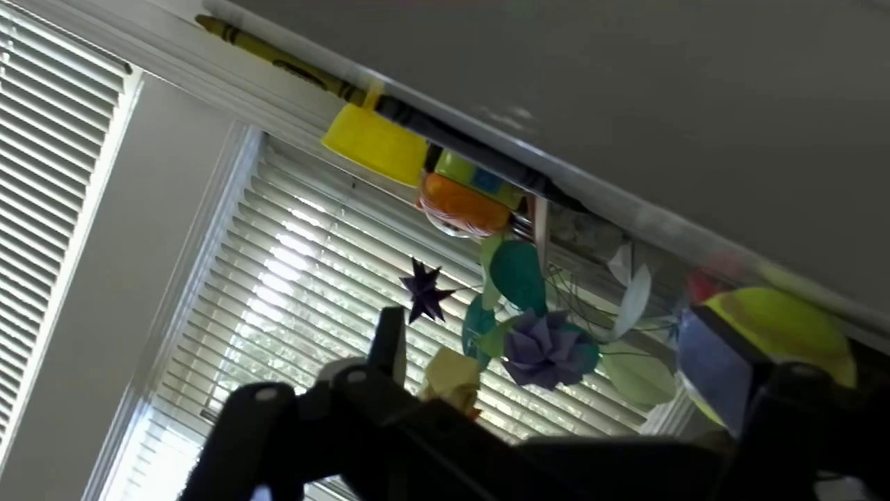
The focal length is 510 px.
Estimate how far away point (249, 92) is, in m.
0.601
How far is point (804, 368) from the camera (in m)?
0.115
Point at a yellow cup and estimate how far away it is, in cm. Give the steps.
Pixel: (363, 138)
Edges: (339, 112), (425, 155)
Apparent size = √((425 − 339)² + (155 − 112)²) = 96 px
Actual size ≈ 5.1 cm
Distance = focal length × actual size / apparent size = 510 × 5.1 / 96 = 27.1 cm
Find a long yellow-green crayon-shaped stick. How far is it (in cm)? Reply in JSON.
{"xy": [214, 25], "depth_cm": 21.9}
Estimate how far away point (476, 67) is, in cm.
13.5
